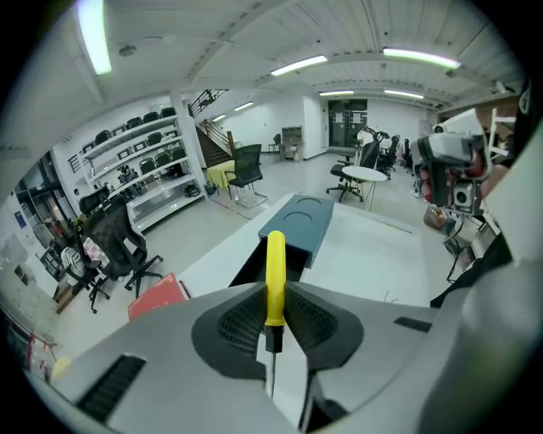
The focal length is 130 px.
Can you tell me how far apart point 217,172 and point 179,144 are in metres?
1.378

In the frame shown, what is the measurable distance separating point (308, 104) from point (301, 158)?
79.99 inches

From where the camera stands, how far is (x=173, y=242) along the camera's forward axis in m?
1.715

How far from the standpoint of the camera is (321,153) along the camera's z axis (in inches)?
211.40

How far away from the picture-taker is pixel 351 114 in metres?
4.308

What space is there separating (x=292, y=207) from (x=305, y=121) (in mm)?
4861

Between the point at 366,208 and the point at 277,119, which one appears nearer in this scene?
the point at 366,208

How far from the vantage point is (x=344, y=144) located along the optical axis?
5255 millimetres

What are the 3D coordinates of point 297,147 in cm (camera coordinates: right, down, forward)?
(88.0, -265.5, 427.9)

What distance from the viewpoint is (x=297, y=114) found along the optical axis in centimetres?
373.4

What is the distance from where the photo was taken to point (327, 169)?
3.552 m

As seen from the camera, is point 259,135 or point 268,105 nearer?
point 268,105

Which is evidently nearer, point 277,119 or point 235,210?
point 235,210

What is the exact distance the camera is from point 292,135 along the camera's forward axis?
4223 mm

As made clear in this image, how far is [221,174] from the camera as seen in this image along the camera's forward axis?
2.224 m

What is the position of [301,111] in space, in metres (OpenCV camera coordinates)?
(0.981, -3.753, 3.610)

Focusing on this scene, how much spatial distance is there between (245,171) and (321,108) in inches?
203.67
